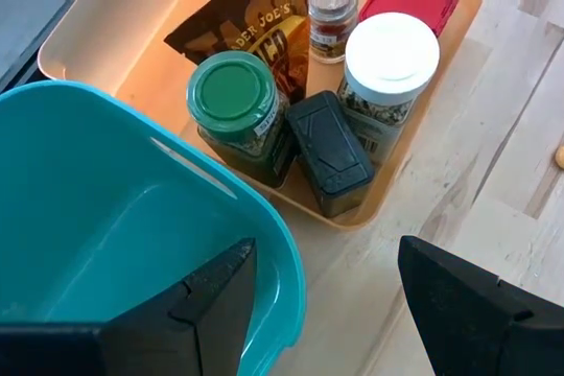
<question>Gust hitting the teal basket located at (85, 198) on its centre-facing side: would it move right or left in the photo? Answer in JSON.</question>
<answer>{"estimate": "left"}</answer>
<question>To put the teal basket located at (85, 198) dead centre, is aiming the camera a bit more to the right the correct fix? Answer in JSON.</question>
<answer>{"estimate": "no"}</answer>
